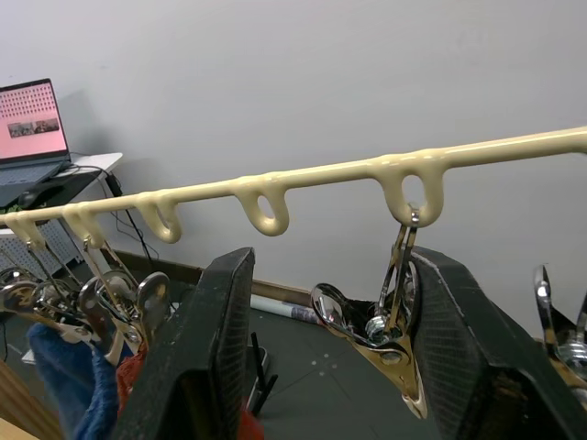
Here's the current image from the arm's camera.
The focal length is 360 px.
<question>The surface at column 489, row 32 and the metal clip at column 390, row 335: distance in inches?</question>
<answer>approx 26.6 in</answer>
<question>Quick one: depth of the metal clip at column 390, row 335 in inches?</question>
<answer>That's 4.1 in.</answer>
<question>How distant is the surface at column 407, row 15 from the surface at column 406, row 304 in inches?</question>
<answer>About 26.5 in.</answer>
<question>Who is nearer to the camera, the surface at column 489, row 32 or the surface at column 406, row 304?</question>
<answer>The closer one is the surface at column 406, row 304.</answer>
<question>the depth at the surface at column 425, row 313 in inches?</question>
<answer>Estimated at 3.3 in.</answer>
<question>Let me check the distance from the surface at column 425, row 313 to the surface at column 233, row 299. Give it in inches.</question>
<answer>Around 1.8 in.</answer>
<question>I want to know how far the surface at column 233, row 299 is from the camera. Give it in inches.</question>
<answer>2.9 in.</answer>
